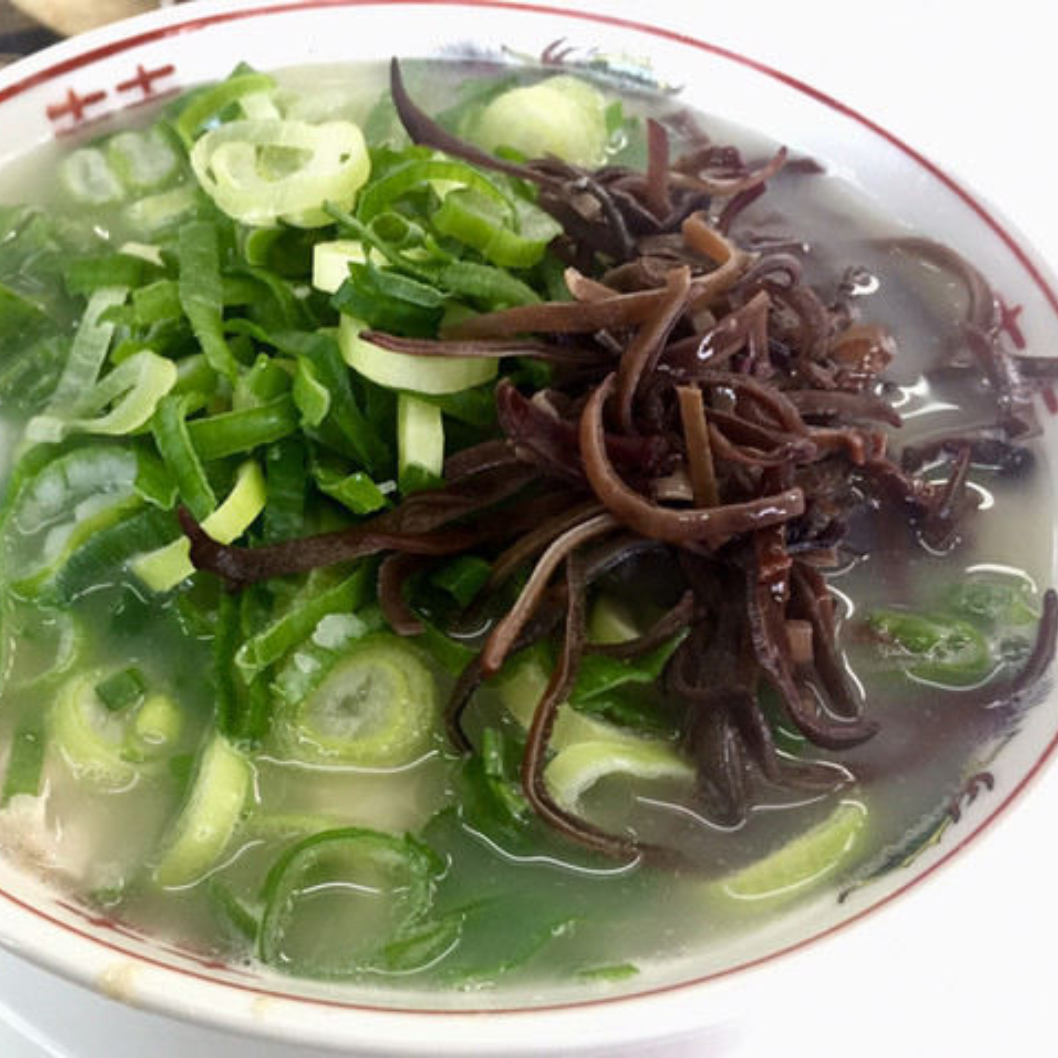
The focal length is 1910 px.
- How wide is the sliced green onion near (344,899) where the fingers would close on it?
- 0.027 m
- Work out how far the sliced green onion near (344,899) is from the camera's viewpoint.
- 0.260 m
